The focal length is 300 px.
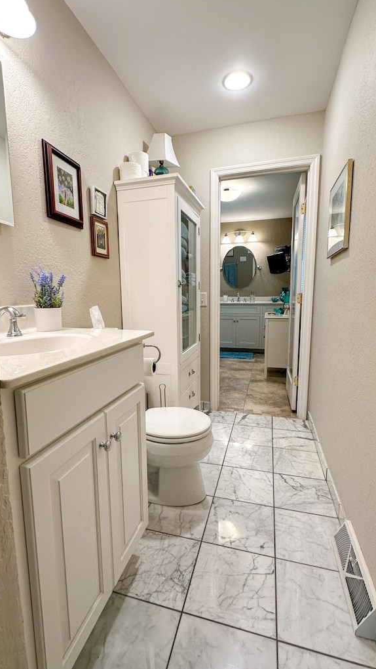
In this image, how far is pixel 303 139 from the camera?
2.34m

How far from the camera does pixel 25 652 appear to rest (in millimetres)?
573

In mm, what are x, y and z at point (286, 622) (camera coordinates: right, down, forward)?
(315, 924, 969)

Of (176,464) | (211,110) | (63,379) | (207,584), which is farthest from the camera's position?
(211,110)

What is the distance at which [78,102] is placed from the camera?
1502 millimetres

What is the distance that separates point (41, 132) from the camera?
4.14 feet

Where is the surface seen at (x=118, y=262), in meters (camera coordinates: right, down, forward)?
(-0.44, -0.46, 1.94)

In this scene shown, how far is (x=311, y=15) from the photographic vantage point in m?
1.53

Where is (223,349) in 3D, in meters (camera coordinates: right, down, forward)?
(0.64, 0.28, 5.54)

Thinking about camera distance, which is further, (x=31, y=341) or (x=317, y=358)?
(x=317, y=358)

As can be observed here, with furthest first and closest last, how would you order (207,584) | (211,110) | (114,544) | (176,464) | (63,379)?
(211,110)
(176,464)
(207,584)
(114,544)
(63,379)

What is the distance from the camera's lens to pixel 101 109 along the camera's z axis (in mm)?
1710

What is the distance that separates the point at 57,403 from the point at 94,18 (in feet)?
6.22

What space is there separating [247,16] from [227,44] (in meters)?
0.17

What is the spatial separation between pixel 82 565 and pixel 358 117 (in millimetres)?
1916

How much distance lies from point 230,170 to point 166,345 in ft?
5.13

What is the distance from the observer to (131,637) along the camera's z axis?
3.00 ft

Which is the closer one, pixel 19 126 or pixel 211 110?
pixel 19 126

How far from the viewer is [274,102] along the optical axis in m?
2.18

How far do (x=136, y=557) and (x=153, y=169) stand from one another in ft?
7.40

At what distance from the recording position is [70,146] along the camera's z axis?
1.45 meters

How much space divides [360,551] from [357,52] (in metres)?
2.08

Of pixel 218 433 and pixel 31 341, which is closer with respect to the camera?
pixel 31 341
